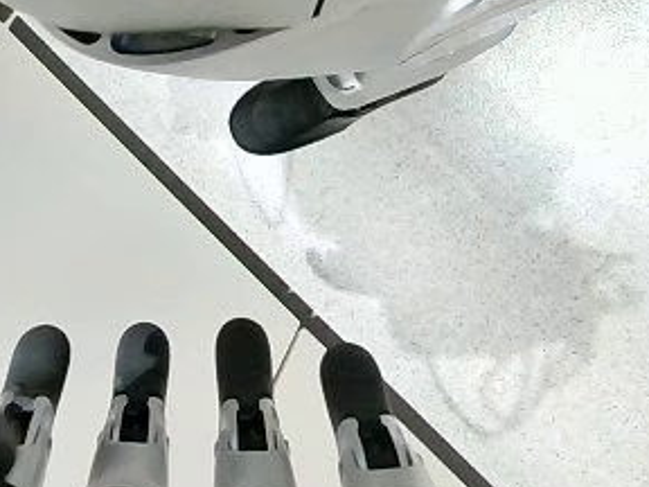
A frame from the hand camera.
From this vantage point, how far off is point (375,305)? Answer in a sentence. The camera depth at point (375,305) is 687 millimeters.
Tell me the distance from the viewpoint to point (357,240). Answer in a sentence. The camera is separated from point (357,240) by 674 millimeters.
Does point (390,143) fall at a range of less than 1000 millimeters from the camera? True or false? true
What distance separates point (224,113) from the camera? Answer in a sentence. Relative to the camera, point (224,113) sits at a depth of 660 millimeters.
